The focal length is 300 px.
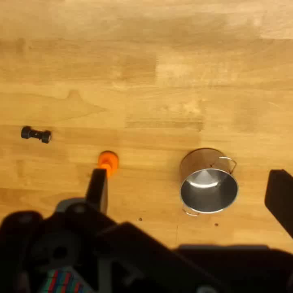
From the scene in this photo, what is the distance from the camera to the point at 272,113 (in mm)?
495

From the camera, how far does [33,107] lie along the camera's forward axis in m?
0.52

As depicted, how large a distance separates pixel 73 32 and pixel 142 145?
0.727 ft

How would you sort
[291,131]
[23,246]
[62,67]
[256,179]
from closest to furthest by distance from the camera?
[23,246] < [62,67] < [291,131] < [256,179]

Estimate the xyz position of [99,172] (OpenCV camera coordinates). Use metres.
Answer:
(-0.024, 0.013, 0.149)

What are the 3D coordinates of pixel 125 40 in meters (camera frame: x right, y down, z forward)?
(-0.032, -0.158, 0.444)

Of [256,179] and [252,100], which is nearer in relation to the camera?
[252,100]

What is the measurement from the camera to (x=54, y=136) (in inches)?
21.50

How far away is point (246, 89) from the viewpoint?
18.70 inches

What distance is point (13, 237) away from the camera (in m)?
0.09

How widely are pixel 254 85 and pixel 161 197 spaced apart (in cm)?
27.8

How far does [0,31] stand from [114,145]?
258 millimetres

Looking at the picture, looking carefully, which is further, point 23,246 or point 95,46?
point 95,46

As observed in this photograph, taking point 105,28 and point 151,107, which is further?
point 151,107

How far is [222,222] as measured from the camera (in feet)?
2.09

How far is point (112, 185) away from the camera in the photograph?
60.2 cm

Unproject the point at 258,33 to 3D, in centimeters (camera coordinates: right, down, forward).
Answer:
(15.6, -15.9, 43.0)

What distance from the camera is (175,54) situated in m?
0.45

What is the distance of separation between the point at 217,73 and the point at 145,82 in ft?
0.36

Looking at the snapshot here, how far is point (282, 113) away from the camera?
0.49 m

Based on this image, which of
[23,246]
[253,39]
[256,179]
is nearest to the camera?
[23,246]

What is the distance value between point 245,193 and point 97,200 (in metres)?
0.52

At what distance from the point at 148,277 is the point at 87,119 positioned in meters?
0.46
